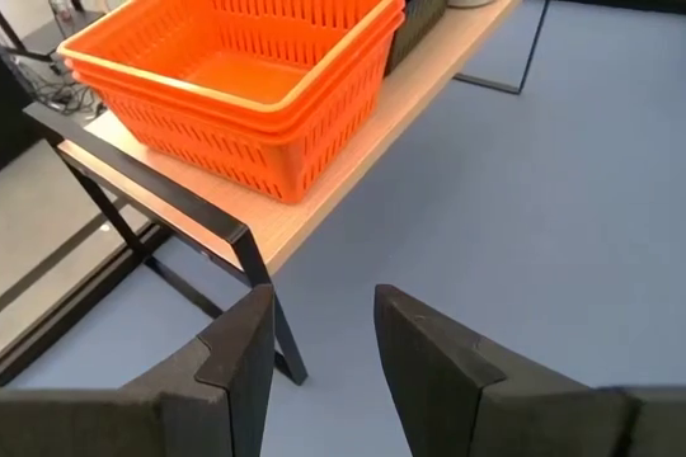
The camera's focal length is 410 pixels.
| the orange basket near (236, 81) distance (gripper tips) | 210 millimeters |
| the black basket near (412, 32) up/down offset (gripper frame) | up by 86 millimeters |
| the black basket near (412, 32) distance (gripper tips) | 219 millimeters |
